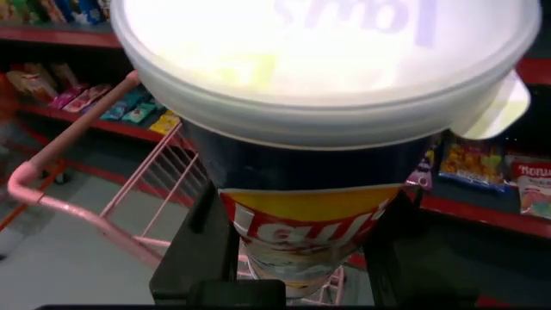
Need depth of pixel (506, 207) from the camera. Answer: Depth: 0.72 m.
Need depth of pixel (85, 158) from the camera. Answer: Depth: 1.72 m.
Need depth of pixel (110, 150) from the camera. Answer: Depth: 1.72 m.
Need depth of pixel (470, 176) from the camera. Answer: Depth: 0.76 m.
